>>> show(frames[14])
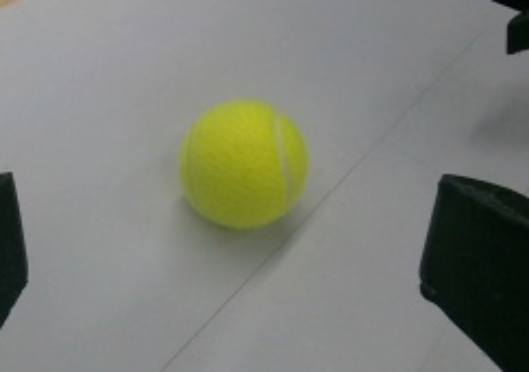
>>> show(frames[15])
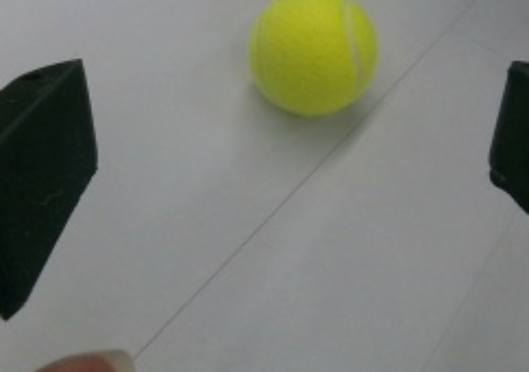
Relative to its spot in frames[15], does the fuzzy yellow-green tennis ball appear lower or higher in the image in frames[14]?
Lower.
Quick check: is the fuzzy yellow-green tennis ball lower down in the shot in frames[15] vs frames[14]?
No.
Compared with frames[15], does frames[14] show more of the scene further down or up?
Up.
